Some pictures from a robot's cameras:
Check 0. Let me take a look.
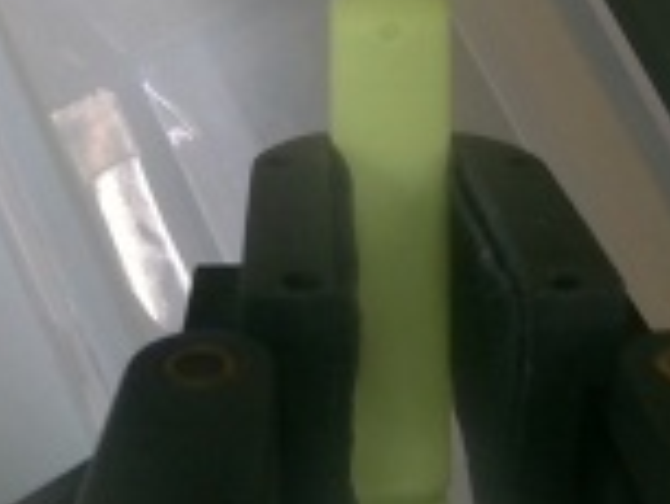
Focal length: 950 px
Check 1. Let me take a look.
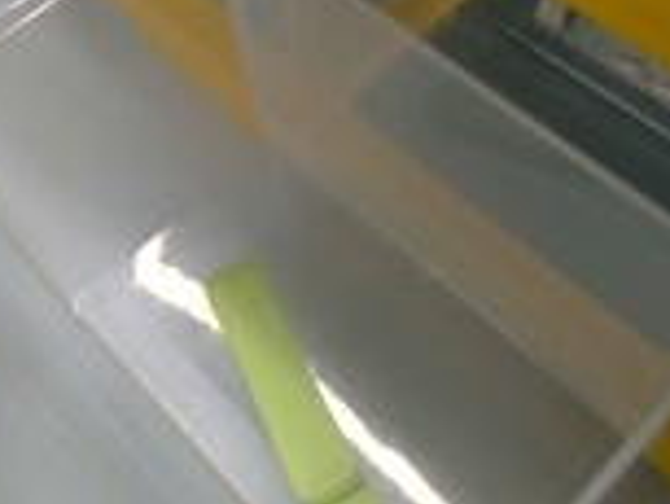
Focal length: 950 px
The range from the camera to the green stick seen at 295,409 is 19.0 cm.
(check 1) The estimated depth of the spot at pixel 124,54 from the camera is 18.0 cm.
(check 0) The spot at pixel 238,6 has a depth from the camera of 21.6 cm.
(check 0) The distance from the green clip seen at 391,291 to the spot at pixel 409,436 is 1.4 cm.
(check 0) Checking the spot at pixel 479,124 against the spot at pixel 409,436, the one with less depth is the spot at pixel 409,436.
